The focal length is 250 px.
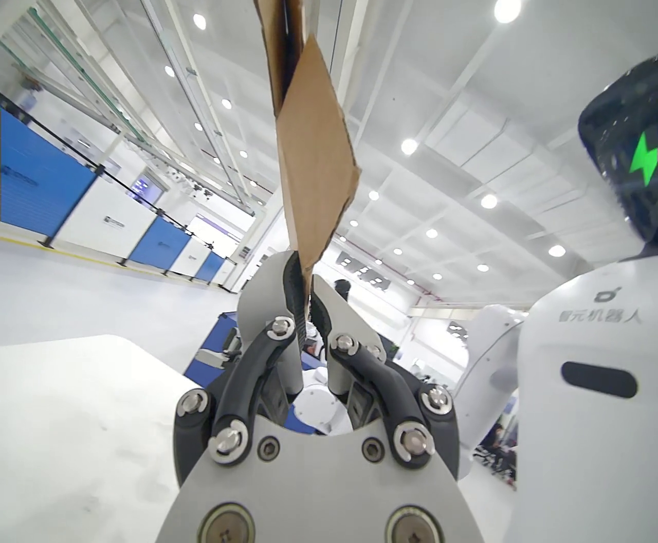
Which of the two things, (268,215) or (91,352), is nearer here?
(91,352)

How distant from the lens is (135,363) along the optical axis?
22.80 inches

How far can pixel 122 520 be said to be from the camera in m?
0.258

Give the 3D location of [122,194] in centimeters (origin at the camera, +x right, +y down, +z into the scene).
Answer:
(-266.2, -112.1, 318.2)

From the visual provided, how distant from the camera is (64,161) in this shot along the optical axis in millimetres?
2298

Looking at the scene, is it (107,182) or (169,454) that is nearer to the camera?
(169,454)

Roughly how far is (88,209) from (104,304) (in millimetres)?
1464

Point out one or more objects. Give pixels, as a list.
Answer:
- carton [314,169]

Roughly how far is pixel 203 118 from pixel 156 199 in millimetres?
2973

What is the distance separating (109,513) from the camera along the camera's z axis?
256mm

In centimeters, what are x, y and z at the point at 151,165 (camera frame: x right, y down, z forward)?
(-466.3, -309.2, 656.1)

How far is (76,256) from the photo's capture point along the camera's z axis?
9.474 ft

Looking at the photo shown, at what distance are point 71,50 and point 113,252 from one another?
4.795m

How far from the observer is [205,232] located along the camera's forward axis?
7347 millimetres

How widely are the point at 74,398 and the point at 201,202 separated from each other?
25.742 feet

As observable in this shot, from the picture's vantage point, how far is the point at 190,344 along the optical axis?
2666mm

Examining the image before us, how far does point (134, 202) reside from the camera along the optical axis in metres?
3.425

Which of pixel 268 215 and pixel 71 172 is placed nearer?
pixel 71 172
